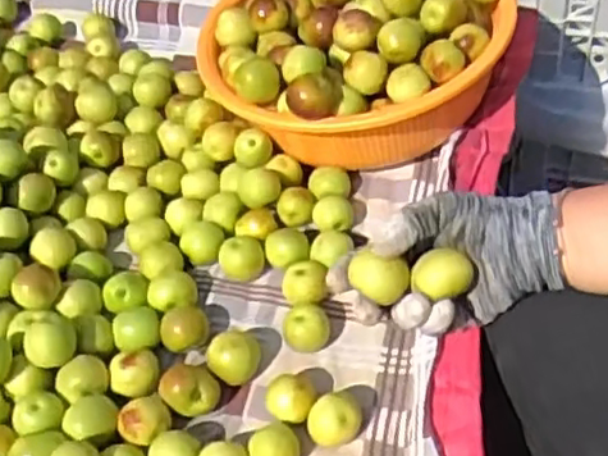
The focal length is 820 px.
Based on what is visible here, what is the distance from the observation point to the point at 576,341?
50.8cm

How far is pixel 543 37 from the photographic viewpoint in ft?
2.963

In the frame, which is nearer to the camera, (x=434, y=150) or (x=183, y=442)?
(x=183, y=442)

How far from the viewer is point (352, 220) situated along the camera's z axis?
2.088 feet

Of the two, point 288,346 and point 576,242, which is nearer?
point 576,242

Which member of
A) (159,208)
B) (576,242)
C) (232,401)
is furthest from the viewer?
(159,208)

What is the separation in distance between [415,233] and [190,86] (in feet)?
1.131

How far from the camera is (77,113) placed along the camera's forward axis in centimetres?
71.1

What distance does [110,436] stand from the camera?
1.745ft

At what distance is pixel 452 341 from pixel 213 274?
200mm

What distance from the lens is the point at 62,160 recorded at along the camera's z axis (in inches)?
25.82

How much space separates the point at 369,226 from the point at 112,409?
0.231 metres

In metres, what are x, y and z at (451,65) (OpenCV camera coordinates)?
(0.111, -0.122, 0.600)

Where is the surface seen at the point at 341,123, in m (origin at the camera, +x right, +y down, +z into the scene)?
(0.028, -0.076, 0.591)

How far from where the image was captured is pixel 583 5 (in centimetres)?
86.7

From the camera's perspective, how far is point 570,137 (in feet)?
3.236

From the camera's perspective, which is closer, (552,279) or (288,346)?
(552,279)

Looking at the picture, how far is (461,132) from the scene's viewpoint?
66.0cm

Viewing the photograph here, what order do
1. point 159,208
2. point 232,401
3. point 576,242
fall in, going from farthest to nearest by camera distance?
point 159,208
point 232,401
point 576,242

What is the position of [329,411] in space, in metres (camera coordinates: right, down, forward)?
(0.017, 0.111, 0.516)

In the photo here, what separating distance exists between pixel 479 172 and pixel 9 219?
1.164 ft

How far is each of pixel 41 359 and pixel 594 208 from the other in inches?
14.19

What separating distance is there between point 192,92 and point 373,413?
1.154ft
